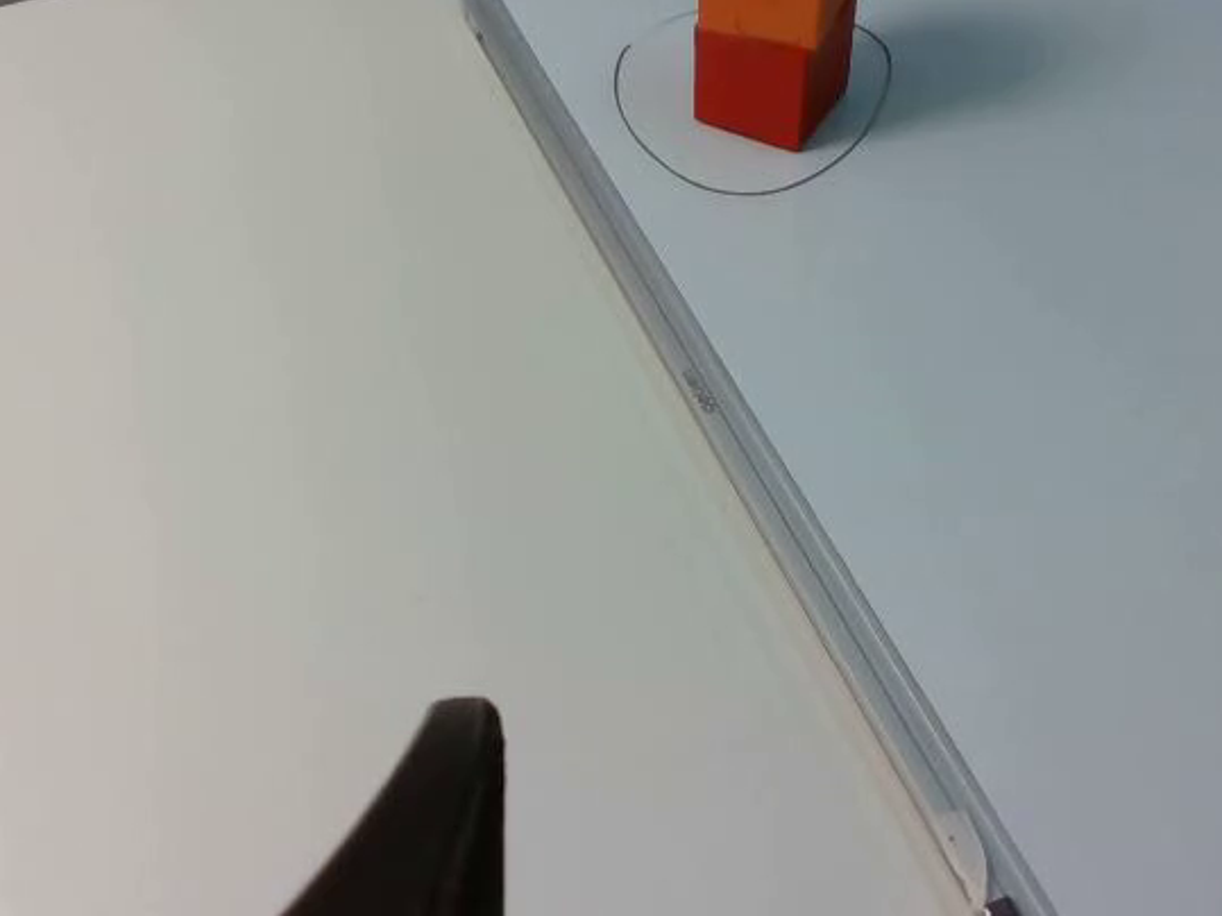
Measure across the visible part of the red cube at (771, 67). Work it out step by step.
True size ≈ 6.7 cm
Endpoints: (694, 60), (847, 74)
Size in the image = √((847 - 694)² + (74 - 60)²) = 154 px
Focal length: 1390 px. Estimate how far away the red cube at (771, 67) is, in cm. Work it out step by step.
Depth = focal length · true size / size in the image = 1390 · 6.7 / 154 = 60.5 cm
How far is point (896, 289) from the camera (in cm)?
52.8
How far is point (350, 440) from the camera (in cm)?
49.9
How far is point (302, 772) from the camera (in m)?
0.41
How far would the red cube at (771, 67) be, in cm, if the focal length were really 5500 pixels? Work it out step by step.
Depth = focal length · true size / size in the image = 5500 · 6.7 / 154 = 239.3 cm
